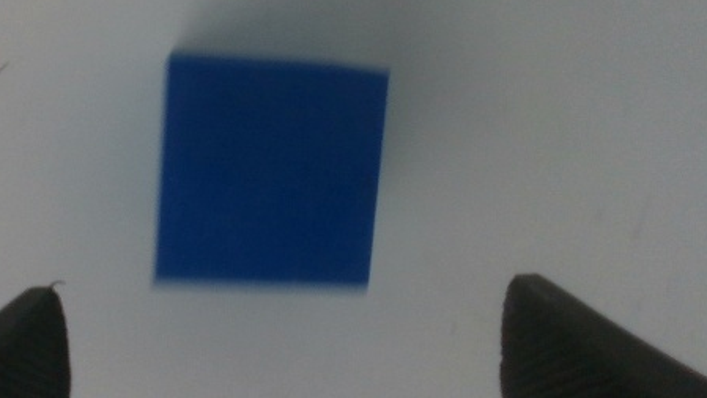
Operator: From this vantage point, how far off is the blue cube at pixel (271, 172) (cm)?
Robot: It's roughly 16 centimetres from the lens.
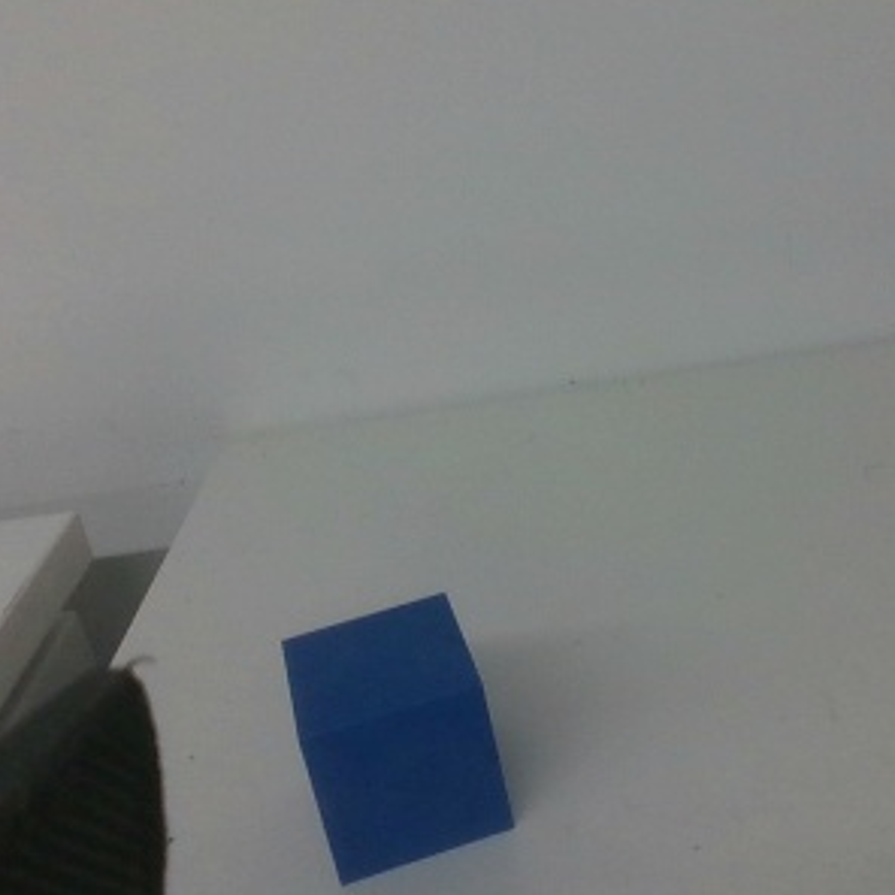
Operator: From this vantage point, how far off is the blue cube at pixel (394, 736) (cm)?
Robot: It's roughly 36 centimetres from the lens.
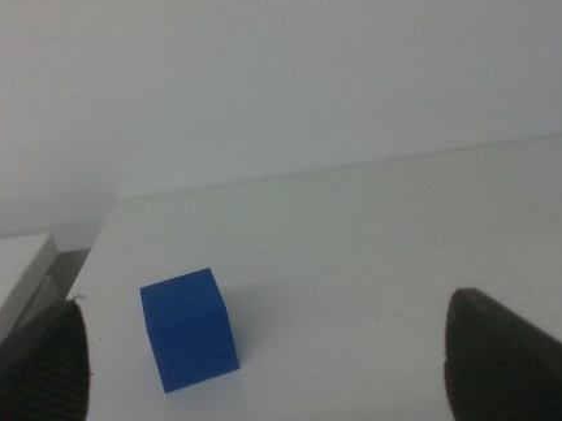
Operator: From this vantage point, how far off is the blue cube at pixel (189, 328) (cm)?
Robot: It's roughly 36 centimetres from the lens.
